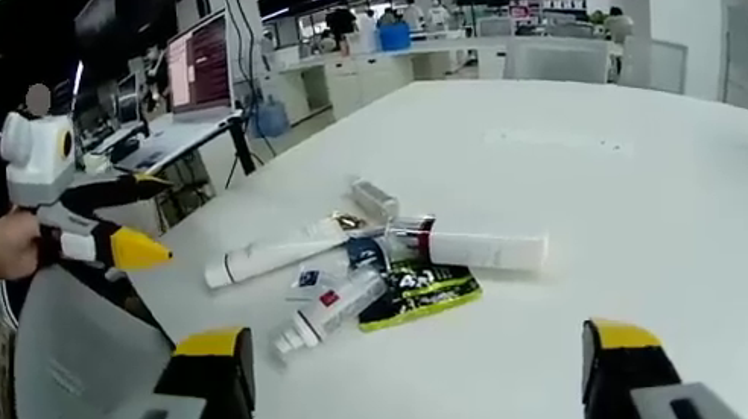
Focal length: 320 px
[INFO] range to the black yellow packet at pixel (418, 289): 29.8 centimeters.
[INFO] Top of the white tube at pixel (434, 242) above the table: 3.8 centimeters.
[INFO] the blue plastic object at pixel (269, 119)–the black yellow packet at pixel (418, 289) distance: 362.1 centimeters.
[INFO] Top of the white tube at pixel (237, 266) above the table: 3.1 centimeters.
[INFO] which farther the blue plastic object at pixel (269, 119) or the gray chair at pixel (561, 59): The blue plastic object.
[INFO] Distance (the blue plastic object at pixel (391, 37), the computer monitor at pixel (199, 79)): 250.6 centimeters.
